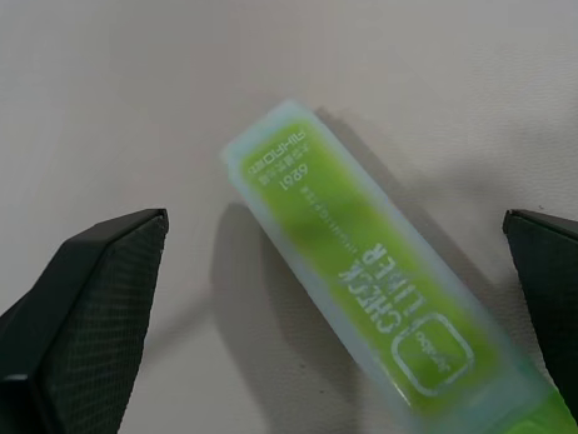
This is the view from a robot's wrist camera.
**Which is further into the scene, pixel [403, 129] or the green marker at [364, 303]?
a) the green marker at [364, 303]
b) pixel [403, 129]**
b

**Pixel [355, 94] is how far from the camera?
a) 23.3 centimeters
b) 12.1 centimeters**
b

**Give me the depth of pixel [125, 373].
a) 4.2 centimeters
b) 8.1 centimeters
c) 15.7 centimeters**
b

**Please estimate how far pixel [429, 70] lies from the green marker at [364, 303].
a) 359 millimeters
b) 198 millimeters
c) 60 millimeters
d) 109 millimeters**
c

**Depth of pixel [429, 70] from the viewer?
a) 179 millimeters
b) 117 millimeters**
b

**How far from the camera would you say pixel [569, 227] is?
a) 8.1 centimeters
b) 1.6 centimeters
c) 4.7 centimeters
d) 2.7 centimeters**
a

